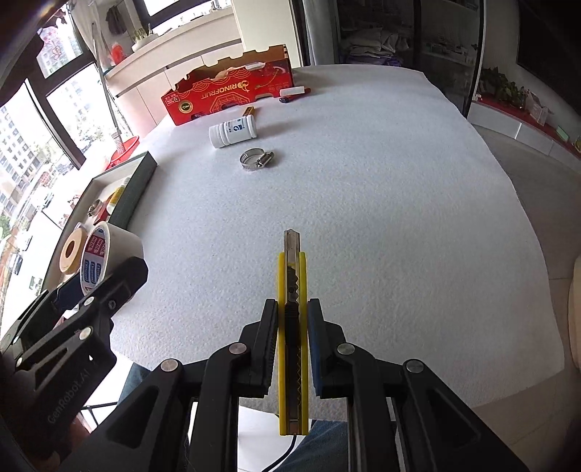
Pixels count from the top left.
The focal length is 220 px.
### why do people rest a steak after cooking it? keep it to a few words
so it keeps its juices

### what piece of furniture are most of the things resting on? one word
table

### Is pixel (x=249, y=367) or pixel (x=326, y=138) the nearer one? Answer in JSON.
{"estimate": "pixel (x=249, y=367)"}

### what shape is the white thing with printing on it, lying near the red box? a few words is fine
a short cylinder

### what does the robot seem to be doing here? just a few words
picking up or moving small items

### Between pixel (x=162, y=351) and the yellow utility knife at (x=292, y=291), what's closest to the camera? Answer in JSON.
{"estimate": "yellow utility knife at (x=292, y=291)"}

